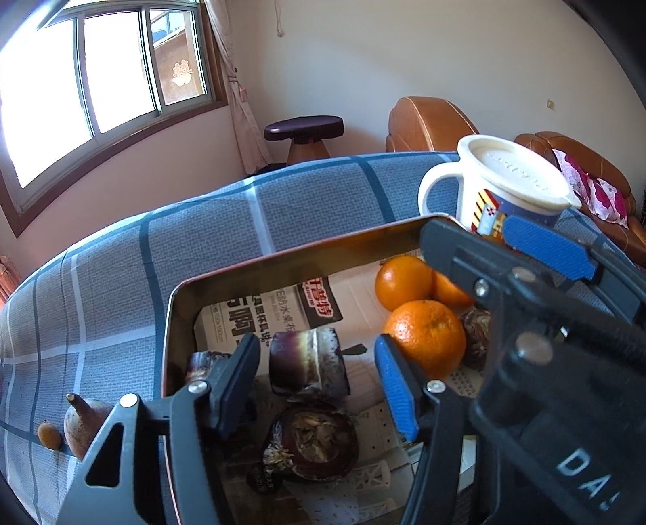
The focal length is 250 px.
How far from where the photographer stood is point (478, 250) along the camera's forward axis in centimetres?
6.5

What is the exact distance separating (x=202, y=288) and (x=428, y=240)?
0.129 metres

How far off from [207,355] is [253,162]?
2266 millimetres

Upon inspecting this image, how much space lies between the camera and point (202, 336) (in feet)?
0.496

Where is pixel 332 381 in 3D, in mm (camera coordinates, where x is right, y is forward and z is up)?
(8, 103, -47)

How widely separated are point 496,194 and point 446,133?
0.940m

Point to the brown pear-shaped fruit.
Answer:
(82, 420)

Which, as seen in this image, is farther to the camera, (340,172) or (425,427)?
(340,172)

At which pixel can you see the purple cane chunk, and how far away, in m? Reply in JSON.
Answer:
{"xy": [306, 363], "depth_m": 0.106}

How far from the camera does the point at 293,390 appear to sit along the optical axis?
4.12 inches

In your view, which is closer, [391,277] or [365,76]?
[391,277]

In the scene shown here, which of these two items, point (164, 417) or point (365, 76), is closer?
point (164, 417)

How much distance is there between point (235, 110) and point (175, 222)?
208.4 cm

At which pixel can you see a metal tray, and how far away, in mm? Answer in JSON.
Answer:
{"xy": [282, 258], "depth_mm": 150}

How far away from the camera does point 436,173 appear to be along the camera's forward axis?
15.6 centimetres

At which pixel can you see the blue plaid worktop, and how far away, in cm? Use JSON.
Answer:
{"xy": [210, 250], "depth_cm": 18.3}

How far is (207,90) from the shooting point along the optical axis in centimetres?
141.9

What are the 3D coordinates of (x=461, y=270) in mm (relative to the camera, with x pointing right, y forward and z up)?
(48, 71, 2)

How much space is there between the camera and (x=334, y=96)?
1729 mm

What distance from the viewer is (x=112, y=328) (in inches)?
6.43

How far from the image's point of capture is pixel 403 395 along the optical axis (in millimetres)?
73
